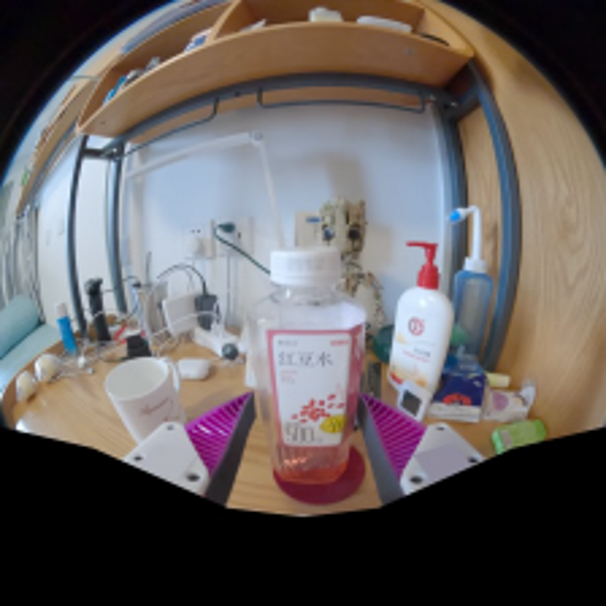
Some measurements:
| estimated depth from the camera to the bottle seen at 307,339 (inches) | 5 |
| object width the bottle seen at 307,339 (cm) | 6 |
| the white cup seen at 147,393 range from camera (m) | 0.15 |
